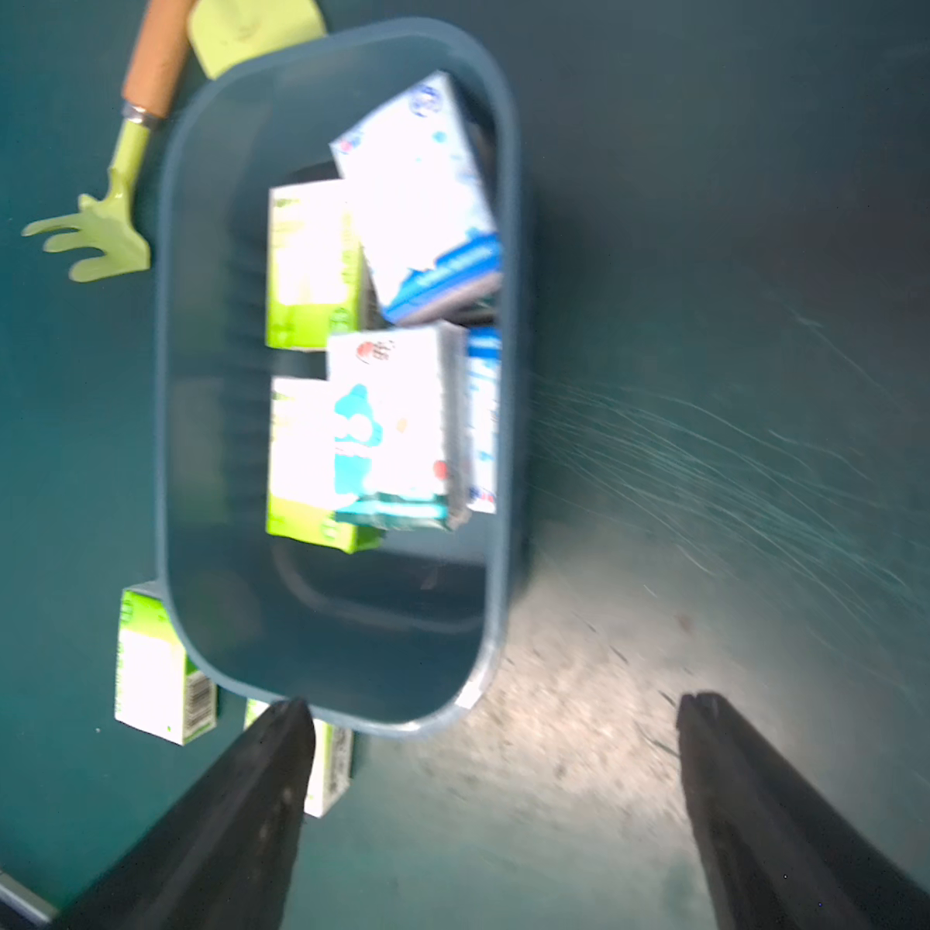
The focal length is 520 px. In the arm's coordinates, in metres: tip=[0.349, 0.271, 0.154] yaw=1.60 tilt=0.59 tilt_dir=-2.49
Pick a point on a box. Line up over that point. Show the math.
Box: at (166, 692)
Where the gripper would land: (605, 569)
Offset right in the image ≈ -0.234 m
Offset up in the image ≈ -0.079 m
Image right, in the arm's axes = (cos(yaw), sin(yaw)) = (cos(1.60), sin(1.60)) = (-0.029, 1.000)
Image up, in the arm's axes = (-sin(yaw), cos(yaw)) = (-1.000, -0.029)
Move = offset right * image right + offset up * image up = -0.234 * (-0.029, 1.000) + (-0.079) * (-1.000, -0.029) = (0.086, -0.232) m
Target = tip + move = (0.349, 0.271) + (0.086, -0.232) = (0.435, 0.039) m
Distance to move = sqrt(0.086^2 + (-0.232)^2) = 0.247 m
Lined up already (within 0.02 m)? 0.247 >= 0.02, so no
